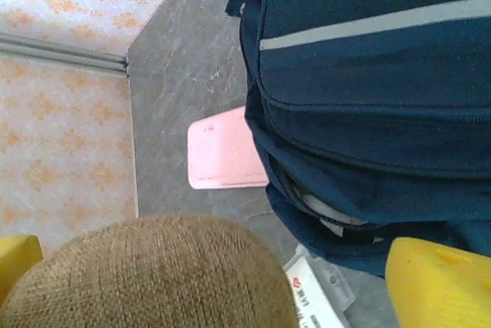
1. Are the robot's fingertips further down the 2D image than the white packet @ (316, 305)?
no
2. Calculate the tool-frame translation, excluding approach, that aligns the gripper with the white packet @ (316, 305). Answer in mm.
93 right, 248 down
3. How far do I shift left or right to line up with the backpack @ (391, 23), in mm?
106 right
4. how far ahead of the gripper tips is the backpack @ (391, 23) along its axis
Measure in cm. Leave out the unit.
16.5
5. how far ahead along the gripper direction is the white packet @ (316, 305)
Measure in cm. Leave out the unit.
17.4
